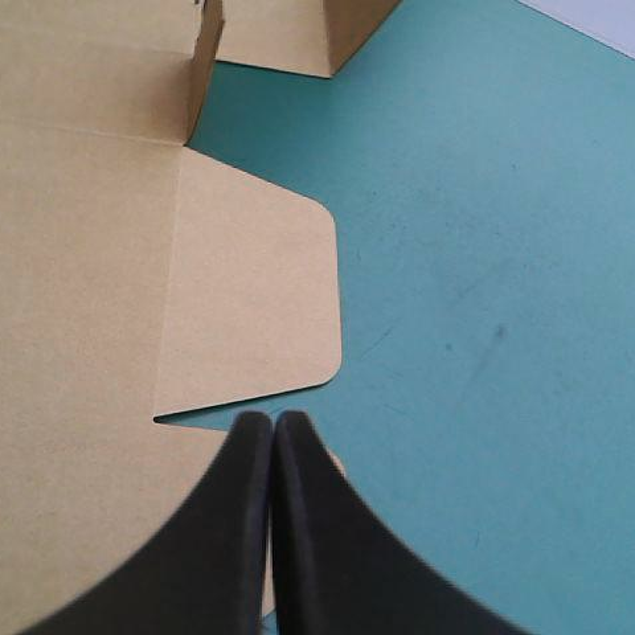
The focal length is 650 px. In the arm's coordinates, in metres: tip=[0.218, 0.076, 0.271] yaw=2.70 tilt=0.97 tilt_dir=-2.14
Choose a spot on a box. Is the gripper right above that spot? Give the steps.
Box: at (16, 263)
Where the gripper would land: (182, 614)
Error right in the image ≈ -0.103 m
Error up in the image ≈ 0.166 m
Image right, in the arm's axes = (cos(yaw), sin(yaw)) = (cos(2.70), sin(2.70)) = (-0.904, 0.427)
Image up, in the arm's axes = (-sin(yaw), cos(yaw)) = (-0.427, -0.904)
Move = error right × image right + error up × image up = -0.103 × (-0.904, 0.427) + 0.166 × (-0.427, -0.904) = (0.022, -0.194) m
Target = tip + move = (0.218, 0.076) + (0.022, -0.194) = (0.240, -0.118) m
Distance to move = √(0.022² + (-0.194)²) = 0.195 m
Lined up (within 0.02 m)? 0.195 ≥ 0.02, so no
